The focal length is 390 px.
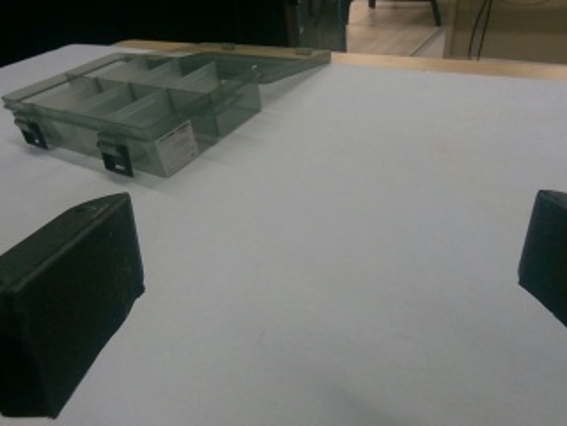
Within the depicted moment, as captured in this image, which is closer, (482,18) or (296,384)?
(296,384)

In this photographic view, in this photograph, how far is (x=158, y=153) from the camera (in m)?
0.27

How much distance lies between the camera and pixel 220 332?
0.18 meters

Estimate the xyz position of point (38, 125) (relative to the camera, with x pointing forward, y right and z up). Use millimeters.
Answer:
(337, -209, 75)

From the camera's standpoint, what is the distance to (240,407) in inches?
5.83

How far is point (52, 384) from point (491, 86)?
0.38 m

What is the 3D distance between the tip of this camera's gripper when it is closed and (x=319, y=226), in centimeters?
11.2

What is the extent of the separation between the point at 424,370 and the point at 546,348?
0.05 meters

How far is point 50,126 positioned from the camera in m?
0.33

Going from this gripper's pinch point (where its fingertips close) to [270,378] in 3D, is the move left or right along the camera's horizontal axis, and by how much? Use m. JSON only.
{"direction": "left", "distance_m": 0.020}

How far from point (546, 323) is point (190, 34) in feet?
4.43

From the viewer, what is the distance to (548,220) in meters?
0.08

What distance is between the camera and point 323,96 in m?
0.37

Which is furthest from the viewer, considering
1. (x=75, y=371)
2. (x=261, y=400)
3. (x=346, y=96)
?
(x=346, y=96)

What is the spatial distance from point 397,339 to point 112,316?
0.392 ft

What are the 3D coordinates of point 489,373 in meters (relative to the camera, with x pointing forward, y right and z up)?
(0.142, 0.079, -0.061)

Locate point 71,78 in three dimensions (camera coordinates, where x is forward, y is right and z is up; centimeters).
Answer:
(39.1, -21.0, 13.3)

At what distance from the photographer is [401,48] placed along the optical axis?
7.792ft

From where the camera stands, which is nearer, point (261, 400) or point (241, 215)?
point (261, 400)

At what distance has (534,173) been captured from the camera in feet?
0.77

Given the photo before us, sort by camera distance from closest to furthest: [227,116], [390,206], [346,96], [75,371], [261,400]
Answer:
[75,371], [261,400], [390,206], [227,116], [346,96]

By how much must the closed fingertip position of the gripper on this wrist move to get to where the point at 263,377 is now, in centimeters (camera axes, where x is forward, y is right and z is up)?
(4.4, -2.2, -6.0)

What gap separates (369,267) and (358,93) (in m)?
0.23

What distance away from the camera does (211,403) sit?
0.495 feet

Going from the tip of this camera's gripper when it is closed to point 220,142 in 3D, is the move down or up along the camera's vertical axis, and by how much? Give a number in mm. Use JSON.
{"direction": "up", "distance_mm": 65}

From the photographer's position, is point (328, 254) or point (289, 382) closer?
point (289, 382)

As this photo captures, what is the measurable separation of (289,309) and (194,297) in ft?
0.16
